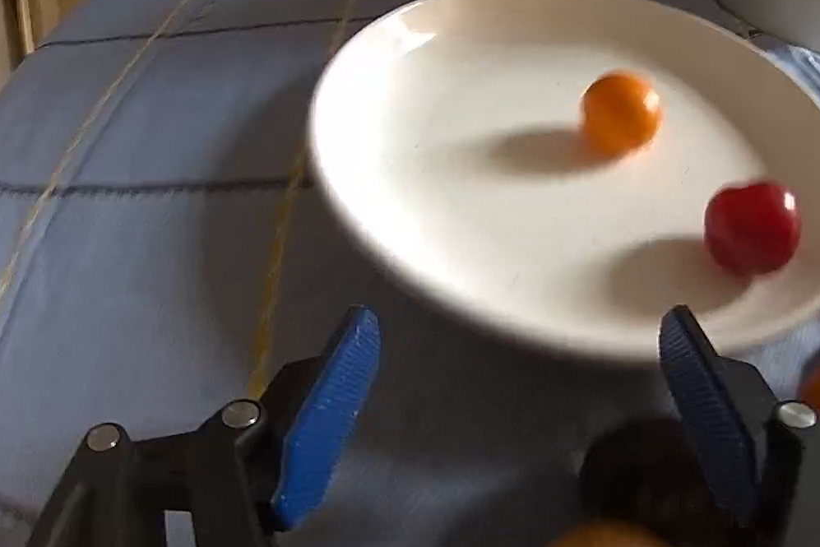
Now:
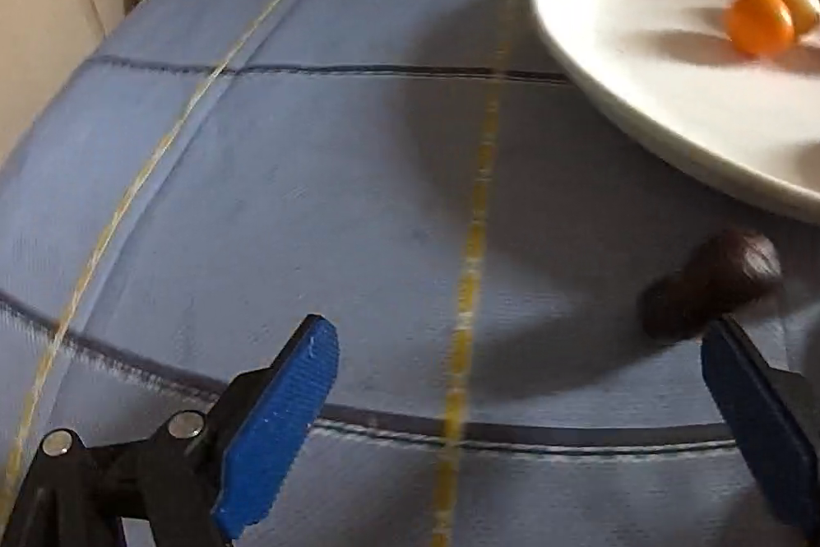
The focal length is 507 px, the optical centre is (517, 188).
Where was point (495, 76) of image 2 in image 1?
[289, 189]
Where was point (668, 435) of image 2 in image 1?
out of view
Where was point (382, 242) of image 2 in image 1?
[179, 395]
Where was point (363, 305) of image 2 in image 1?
hidden
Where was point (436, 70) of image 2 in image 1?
[234, 185]
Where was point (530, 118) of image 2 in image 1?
[320, 240]
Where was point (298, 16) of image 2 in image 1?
[120, 121]
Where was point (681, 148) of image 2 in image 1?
[439, 303]
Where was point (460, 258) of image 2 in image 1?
hidden
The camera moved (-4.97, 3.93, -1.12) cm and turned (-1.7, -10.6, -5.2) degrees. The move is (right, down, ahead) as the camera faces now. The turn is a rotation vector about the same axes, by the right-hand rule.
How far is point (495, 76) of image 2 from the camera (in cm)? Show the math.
In image 1: (289, 189)
Lens distortion: too large to triangulate
Depth by eye: about 23.5 cm
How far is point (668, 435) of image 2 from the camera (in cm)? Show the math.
In image 1: out of view, so can't triangulate
Depth by eye: about 12.5 cm
